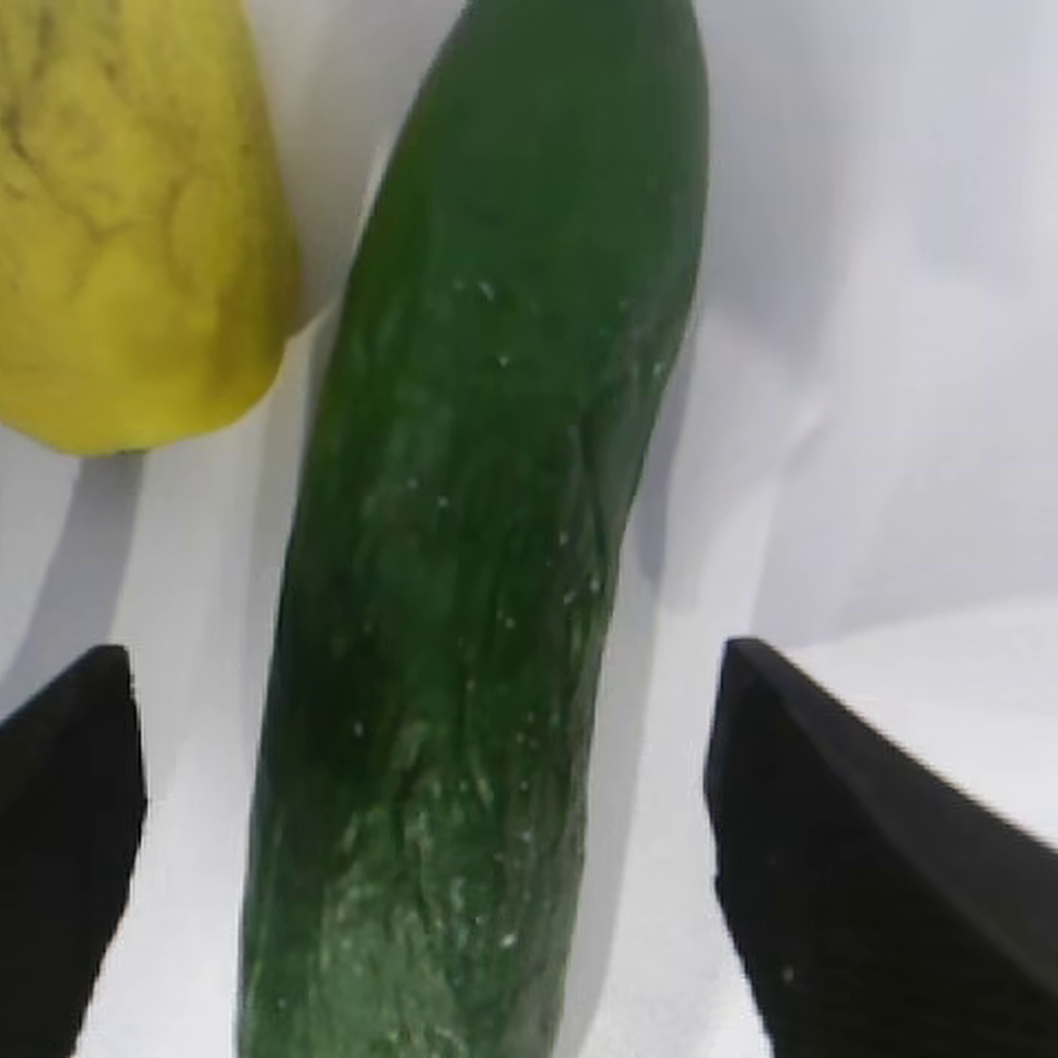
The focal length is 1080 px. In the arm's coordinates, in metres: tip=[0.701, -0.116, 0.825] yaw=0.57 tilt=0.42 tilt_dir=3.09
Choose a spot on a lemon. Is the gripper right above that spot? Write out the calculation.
Lemon: at (80, 212)
Spot straight below the gripper: (417, 715)
Gap right in the image ≈ -0.034 m
Gap up in the image ≈ 0.055 m
Image right, in the arm's axes = (cos(yaw), sin(yaw)) = (cos(0.57), sin(0.57)) = (0.842, 0.540)
Image up, in the arm's axes = (-sin(yaw), cos(yaw)) = (-0.540, 0.842)
Move = gap right * image right + gap up * image up = -0.034 * (0.842, 0.540) + 0.055 * (-0.540, 0.842) = (-0.058, 0.028) m
New position = tip + move = (0.701, -0.116) + (-0.058, 0.028) = (0.643, -0.088) m
Length of the move = sqrt((-0.058)^2 + 0.028^2) = 0.064 m
Lined up (within 0.02 m)? 0.064 >= 0.02, so no
